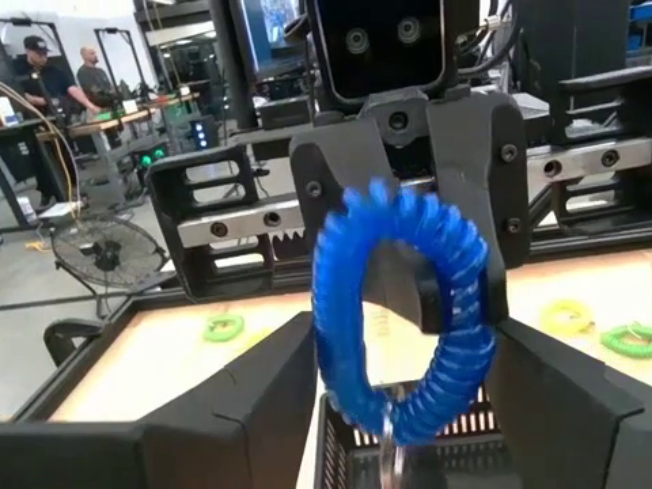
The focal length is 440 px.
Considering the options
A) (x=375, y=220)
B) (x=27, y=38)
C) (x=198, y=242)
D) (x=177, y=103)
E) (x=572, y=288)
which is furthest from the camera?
(x=177, y=103)

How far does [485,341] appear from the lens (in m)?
0.092

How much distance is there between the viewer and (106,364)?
0.520m

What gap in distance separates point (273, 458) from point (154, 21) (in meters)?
5.537

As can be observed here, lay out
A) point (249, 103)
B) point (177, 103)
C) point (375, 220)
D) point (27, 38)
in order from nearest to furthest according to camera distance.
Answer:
point (375, 220)
point (249, 103)
point (27, 38)
point (177, 103)

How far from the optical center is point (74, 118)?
165.35 inches

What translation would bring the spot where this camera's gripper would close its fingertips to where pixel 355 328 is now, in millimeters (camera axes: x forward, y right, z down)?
(-10, -10, -1)

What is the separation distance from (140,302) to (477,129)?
0.583 meters

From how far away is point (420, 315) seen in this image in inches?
3.80

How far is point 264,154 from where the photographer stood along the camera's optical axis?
103.1cm

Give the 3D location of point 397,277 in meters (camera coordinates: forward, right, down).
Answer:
(0.107, 0.018, 0.008)

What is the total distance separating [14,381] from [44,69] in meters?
3.134

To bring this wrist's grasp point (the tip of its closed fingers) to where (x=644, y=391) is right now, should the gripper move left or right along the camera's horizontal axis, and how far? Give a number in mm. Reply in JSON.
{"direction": "right", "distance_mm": 30}

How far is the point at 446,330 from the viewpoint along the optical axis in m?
0.094

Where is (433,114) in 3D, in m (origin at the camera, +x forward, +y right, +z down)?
(0.141, 0.035, -0.042)

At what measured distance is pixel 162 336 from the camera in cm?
55.4

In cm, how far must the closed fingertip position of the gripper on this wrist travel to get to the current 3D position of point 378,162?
5.3

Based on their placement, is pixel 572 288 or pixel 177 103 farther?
pixel 177 103

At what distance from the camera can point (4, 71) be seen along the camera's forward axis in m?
3.877

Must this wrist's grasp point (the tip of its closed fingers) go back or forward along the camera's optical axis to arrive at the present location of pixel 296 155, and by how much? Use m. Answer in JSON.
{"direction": "forward", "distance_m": 0.033}

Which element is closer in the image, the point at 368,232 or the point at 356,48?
the point at 368,232

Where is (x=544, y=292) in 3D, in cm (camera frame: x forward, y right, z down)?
(49.1, 25.1, 5.5)

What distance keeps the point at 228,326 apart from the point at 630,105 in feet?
1.564

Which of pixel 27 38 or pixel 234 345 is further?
pixel 27 38

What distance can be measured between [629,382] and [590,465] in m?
0.014

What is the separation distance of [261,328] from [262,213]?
0.379 metres

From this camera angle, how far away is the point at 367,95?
0.532 feet
